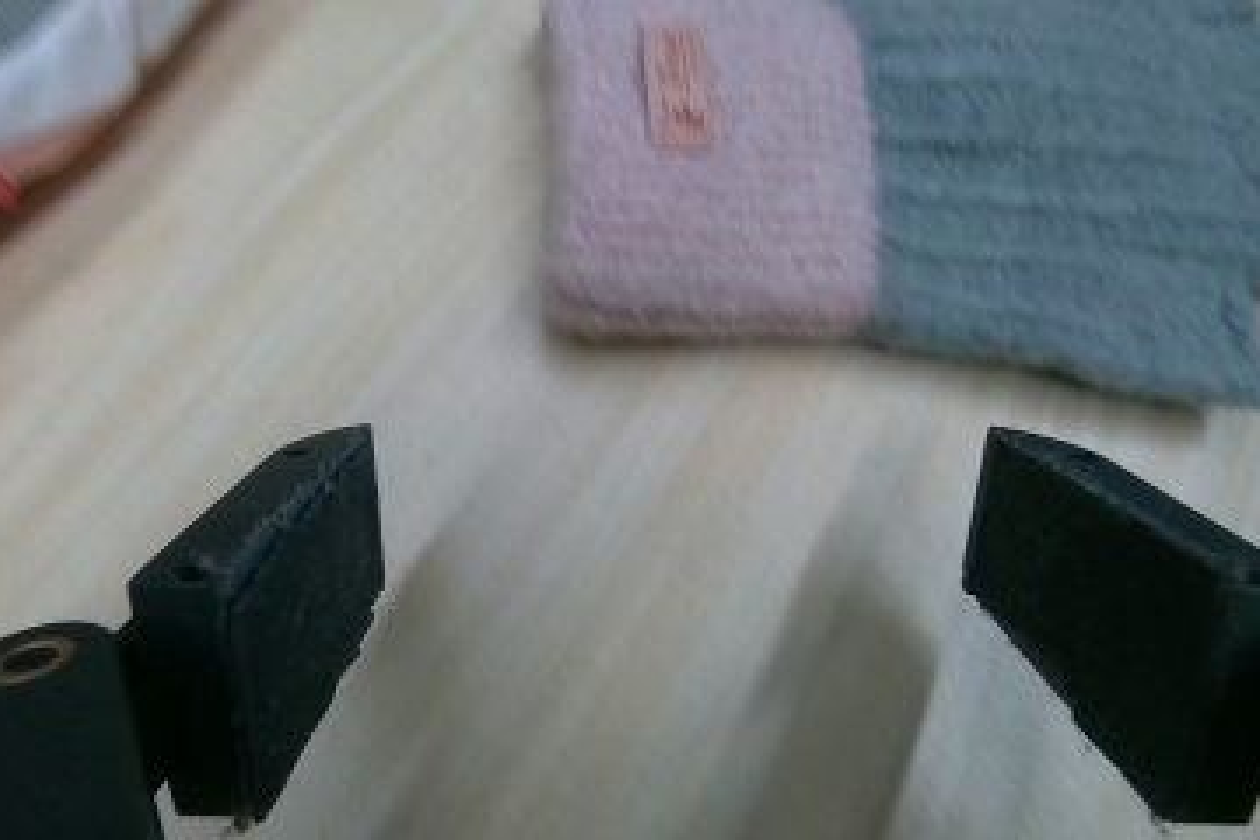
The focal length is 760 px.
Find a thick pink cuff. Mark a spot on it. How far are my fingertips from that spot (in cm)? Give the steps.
Where the fingertips would meet: at (678, 463), depth ≈ 11.2 cm
Thick pink cuff: at (705, 176), depth ≈ 12.5 cm
Ahead = object depth − fingertip depth = 12.5 − 11.2 = 1.3 cm
Right of the fingertips ≈ 0.6 cm
Down from the fingertips ≈ -4.7 cm
Distance = √(ahead² + right² + down²) = √(1.3² + 0.6² + (-4.7)²) = 4.9 cm
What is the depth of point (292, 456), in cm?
8.3
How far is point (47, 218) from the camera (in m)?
0.136
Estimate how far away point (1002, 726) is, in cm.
10.2
